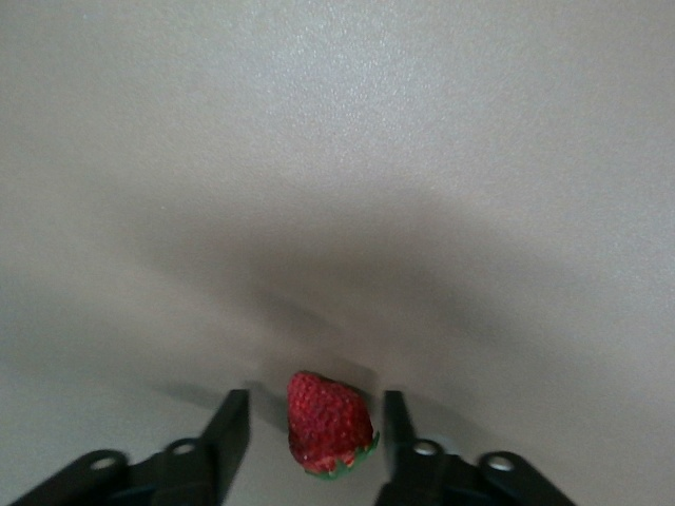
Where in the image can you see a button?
Not in frame.
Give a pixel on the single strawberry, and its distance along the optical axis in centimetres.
328,423, 14.3 centimeters
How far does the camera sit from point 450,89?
13.6 centimeters.
